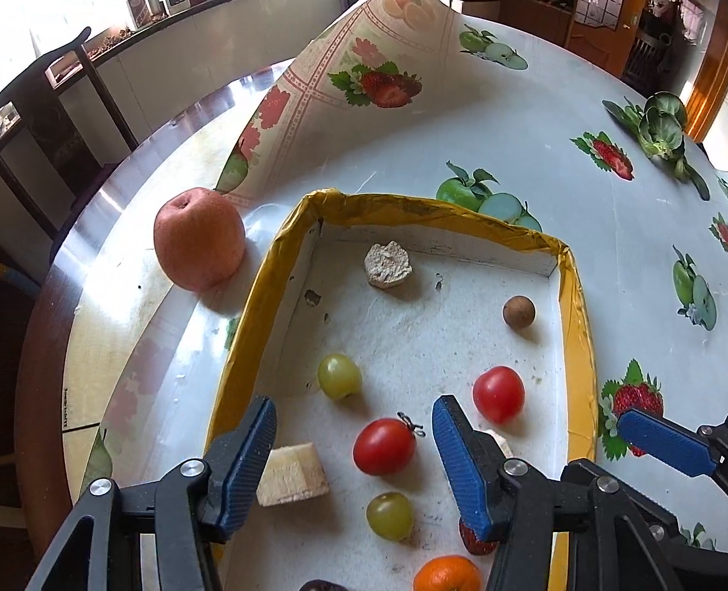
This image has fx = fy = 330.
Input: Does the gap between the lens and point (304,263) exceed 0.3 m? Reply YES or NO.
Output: NO.
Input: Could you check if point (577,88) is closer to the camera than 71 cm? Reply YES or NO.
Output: YES.
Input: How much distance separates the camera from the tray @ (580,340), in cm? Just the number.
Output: 16.9
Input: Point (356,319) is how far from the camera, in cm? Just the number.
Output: 21.2
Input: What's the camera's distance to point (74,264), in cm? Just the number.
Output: 30.0
